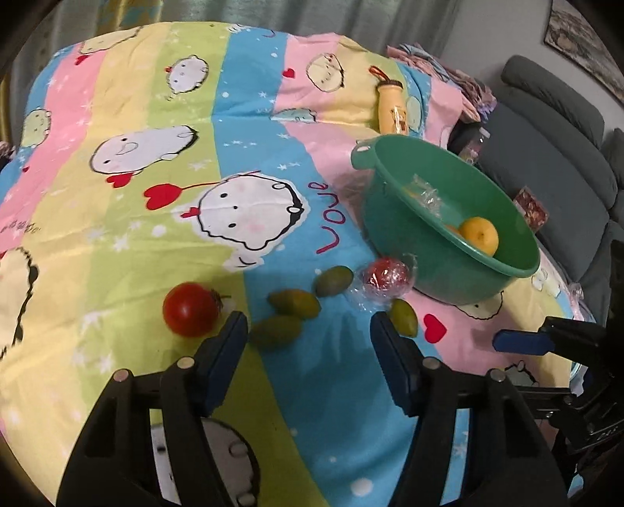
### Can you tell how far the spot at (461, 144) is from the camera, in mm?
The camera is 679 millimeters from the spot at (461, 144).

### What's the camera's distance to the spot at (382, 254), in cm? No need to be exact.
Around 20 centimeters.

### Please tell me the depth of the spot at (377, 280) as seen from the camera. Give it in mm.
162 millimeters or so.

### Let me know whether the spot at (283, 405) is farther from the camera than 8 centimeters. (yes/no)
yes

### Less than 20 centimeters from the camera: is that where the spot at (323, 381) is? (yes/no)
yes

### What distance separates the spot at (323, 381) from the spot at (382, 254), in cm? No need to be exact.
The distance is about 12 centimeters.

